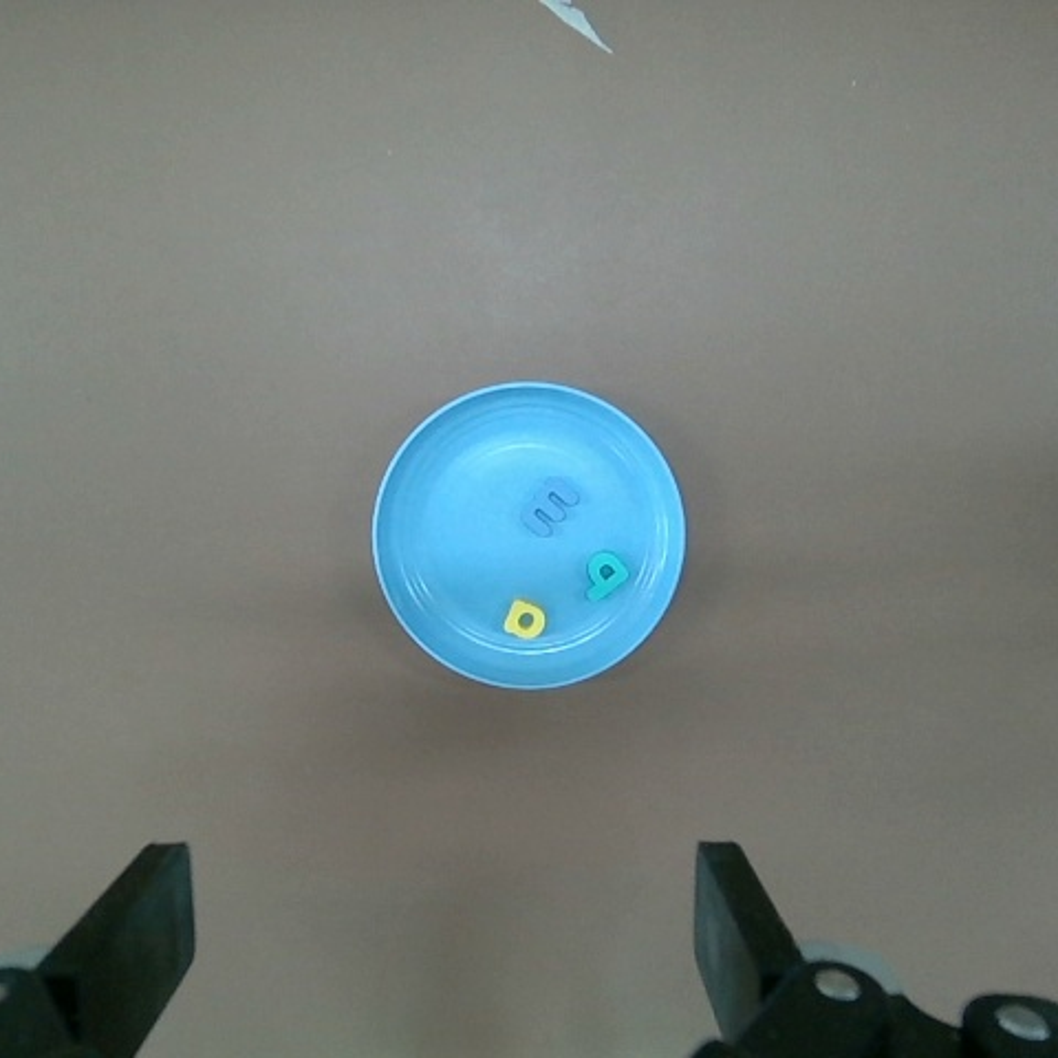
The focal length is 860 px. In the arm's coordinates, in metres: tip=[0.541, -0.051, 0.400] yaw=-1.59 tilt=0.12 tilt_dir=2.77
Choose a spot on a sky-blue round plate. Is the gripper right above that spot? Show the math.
Sky-blue round plate: pixel (448, 474)
Where the gripper would land: (509, 513)
Error right in the image ≈ -0.039 m
Error up in the image ≈ 0.025 m
Image right, in the arm's axes = (cos(yaw), sin(yaw)) = (cos(-1.59), sin(-1.59)) = (-0.019, -1.000)
Image up, in the arm's axes = (-sin(yaw), cos(yaw)) = (1.000, -0.019)
Move = error right × image right + error up × image up = -0.039 × (-0.019, -1.000) + 0.025 × (1.000, -0.019) = (0.026, 0.039) m
Target = tip + move = (0.541, -0.051) + (0.026, 0.039) = (0.567, -0.012) m
Length of the move = √(0.026² + 0.039²) = 0.047 m
Lined up (within 0.02 m)? 0.047 ≥ 0.02, so no
